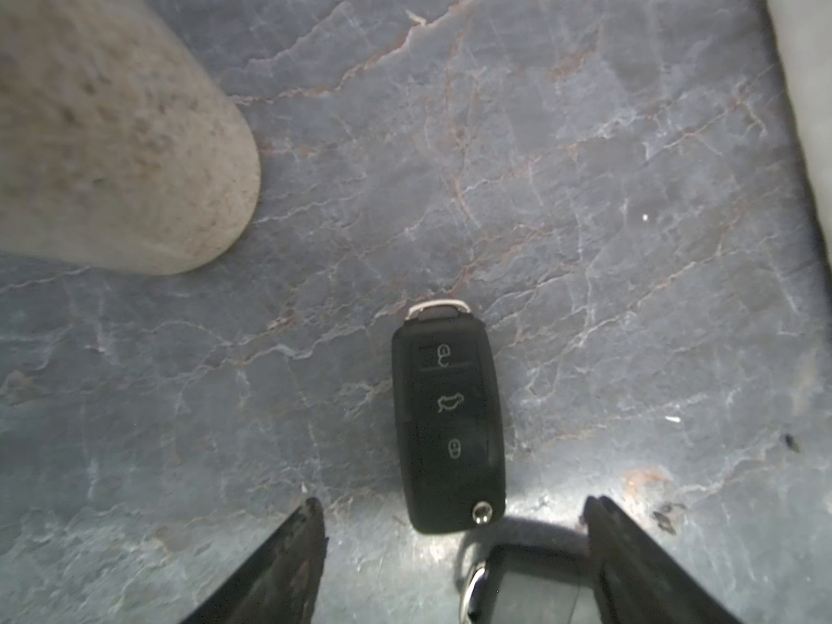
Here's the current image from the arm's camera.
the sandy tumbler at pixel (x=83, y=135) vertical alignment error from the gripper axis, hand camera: Up: 8.7 cm.
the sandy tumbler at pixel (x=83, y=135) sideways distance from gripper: Left: 6.3 cm.
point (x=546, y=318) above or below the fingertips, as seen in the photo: Above.
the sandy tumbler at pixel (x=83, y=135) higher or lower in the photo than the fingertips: Higher.
